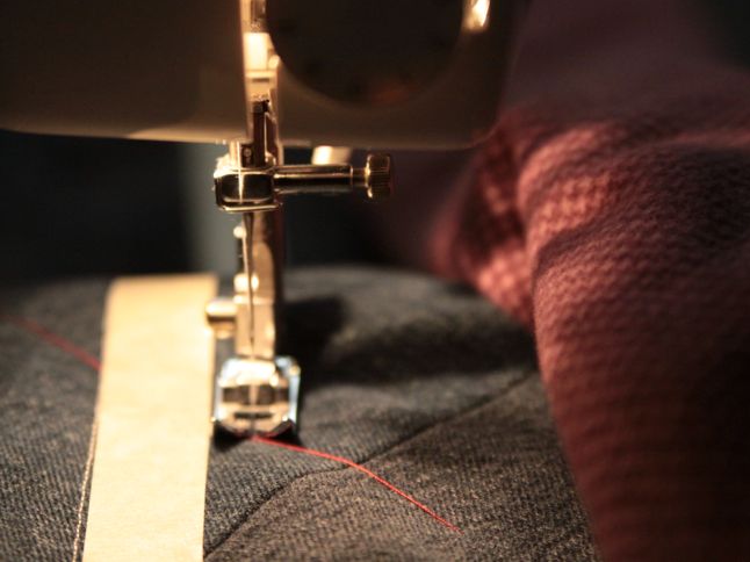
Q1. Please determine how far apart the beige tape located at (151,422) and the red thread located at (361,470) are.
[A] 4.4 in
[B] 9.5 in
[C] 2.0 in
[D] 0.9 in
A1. [C]

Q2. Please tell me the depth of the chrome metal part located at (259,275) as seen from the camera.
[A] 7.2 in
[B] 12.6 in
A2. [B]

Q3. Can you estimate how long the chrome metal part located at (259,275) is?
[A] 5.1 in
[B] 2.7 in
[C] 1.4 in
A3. [B]

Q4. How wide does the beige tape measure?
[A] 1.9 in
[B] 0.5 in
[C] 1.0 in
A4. [C]

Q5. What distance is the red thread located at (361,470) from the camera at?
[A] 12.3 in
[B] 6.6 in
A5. [A]

